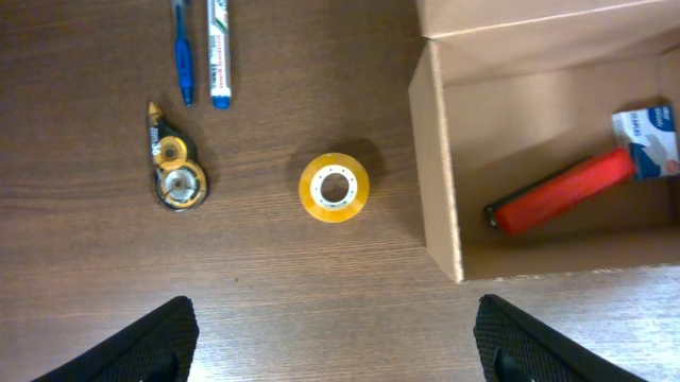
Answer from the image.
| sensor-to-white marker at (218,53) distance | 28 centimeters |
| the surface at (17,69) camera depth | 32 centimeters |
| the small tape dispenser at (174,169) depth estimate | 29 centimeters |
